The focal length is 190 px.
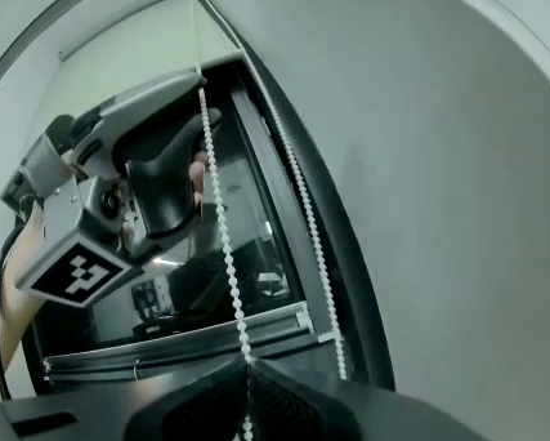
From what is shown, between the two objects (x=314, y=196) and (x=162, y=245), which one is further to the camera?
(x=314, y=196)

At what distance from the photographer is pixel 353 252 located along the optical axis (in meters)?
0.239

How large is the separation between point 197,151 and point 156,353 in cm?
32.5

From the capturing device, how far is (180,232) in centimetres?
13.3

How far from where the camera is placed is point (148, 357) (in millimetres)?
239

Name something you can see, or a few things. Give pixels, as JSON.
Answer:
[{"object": "chain", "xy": [223, 237]}]

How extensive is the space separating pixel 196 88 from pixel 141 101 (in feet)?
0.137

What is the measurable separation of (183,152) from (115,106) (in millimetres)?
62

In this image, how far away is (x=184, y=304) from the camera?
27.3cm

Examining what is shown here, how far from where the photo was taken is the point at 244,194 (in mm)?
330

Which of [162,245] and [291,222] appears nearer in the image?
[162,245]

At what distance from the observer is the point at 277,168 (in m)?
0.313

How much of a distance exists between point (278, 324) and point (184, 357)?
0.166 m

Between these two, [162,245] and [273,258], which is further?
[273,258]

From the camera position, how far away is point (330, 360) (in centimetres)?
23.8

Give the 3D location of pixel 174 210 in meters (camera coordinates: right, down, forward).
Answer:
(-0.072, -0.009, 0.130)

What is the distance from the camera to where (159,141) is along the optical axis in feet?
0.435

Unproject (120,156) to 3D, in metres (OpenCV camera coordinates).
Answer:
(-0.115, -0.054, 0.122)
